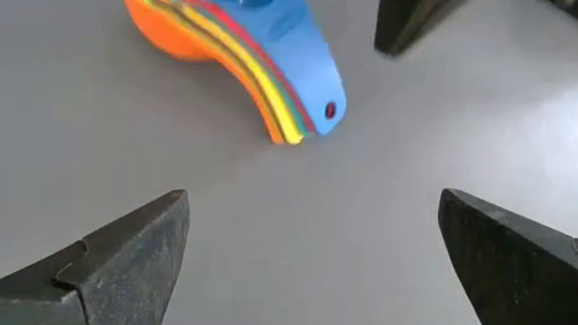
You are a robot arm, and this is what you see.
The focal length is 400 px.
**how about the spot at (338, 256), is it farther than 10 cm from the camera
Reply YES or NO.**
YES

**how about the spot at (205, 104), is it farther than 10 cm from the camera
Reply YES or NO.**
YES

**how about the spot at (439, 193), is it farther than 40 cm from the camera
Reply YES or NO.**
NO

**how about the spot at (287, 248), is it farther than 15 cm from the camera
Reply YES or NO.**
YES

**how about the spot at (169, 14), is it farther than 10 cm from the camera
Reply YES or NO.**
YES

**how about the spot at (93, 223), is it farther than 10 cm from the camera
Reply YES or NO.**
YES

